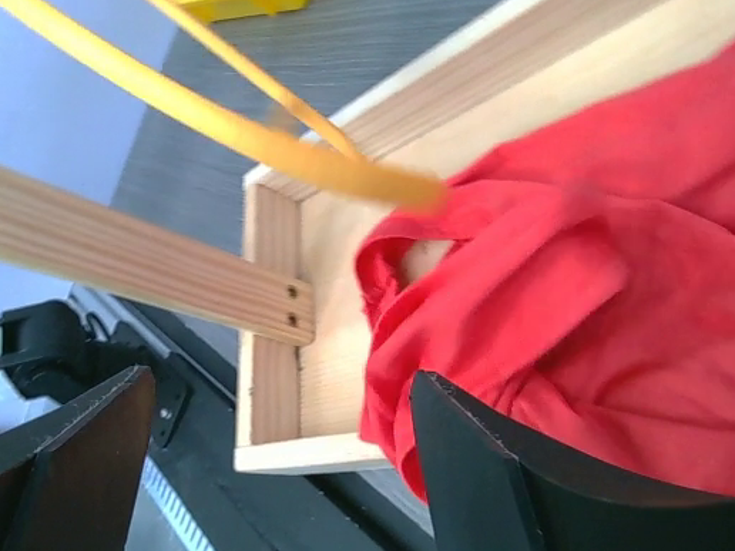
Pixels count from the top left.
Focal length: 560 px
Prompt: Do the jaws appear to the left of the red fabric at (580, 308)?
Response: Yes.

Prompt: Please state whether the light wooden tray at (580, 37) is down or up from the red fabric at (580, 308) in the image frame.
Response: Up.

Prompt: left or right: the light wooden tray at (580, 37) position relative to gripper in the image?
Response: Right.

